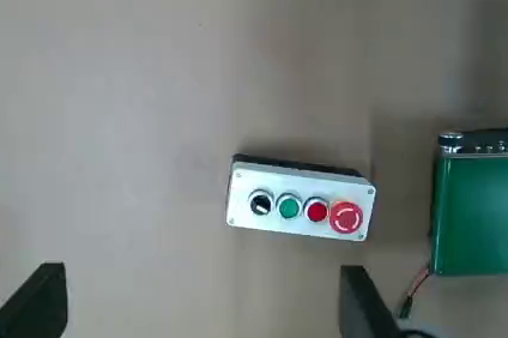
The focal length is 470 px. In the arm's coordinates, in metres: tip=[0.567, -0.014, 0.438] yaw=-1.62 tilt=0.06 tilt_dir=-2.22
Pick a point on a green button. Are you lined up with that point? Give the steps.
Green button: at (289, 205)
Spot straight below the gripper: (212, 105)
Gap right in the picture ~ 0.088 m
Gap up in the picture ~ -0.108 m
Picture right, in the arm's axes = (cos(yaw), sin(yaw)) = (cos(-1.62), sin(-1.62)) = (-0.049, -0.999)
Picture up, in the arm's axes = (-sin(yaw), cos(yaw)) = (0.999, -0.049)
Move = gap right * picture right + gap up * picture up = 0.088 * (-0.049, -0.999) + (-0.108) * (0.999, -0.049) = (-0.112, -0.083) m
Target = tip + move = (0.567, -0.014) + (-0.112, -0.083) = (0.455, -0.097) m
Length of the move = sqrt((-0.112)**2 + (-0.083)**2) = 0.139 m
Lined up (within 0.02 m)? 0.139 >= 0.02, so no
